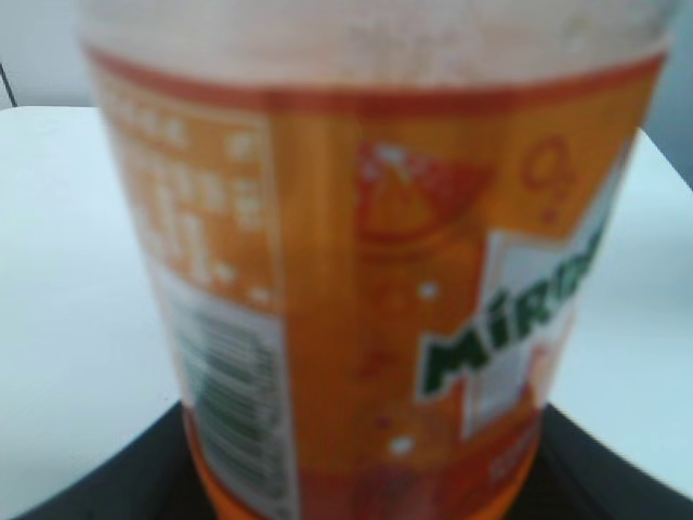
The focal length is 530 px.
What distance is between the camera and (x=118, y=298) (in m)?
0.290

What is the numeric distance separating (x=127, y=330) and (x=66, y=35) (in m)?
0.393

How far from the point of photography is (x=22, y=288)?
30.0cm

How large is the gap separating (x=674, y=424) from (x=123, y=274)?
278mm

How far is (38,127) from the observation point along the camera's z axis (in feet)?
1.646

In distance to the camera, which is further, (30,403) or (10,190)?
(10,190)

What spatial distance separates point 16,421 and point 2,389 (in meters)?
0.023

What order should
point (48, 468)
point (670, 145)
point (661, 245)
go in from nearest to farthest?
point (48, 468), point (661, 245), point (670, 145)

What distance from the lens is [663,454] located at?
199 mm

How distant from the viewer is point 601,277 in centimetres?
28.3

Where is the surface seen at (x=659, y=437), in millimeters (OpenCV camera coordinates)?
(119, 74, 205)

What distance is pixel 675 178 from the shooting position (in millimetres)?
363

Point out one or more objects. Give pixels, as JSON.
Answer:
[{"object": "label", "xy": [367, 293]}]

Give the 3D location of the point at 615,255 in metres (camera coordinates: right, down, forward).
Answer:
(0.149, 0.007, 0.298)

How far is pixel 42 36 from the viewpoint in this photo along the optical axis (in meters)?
0.530

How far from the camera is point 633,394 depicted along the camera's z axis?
221 millimetres

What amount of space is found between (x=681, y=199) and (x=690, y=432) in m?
0.189

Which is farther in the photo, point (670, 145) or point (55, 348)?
point (670, 145)
